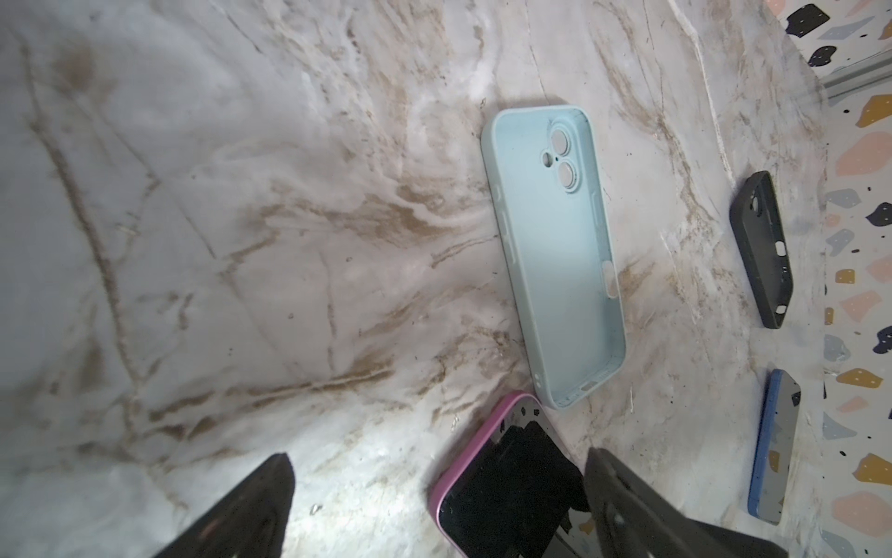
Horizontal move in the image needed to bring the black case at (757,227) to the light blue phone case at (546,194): left.
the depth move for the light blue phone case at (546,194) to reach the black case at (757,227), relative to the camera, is farther
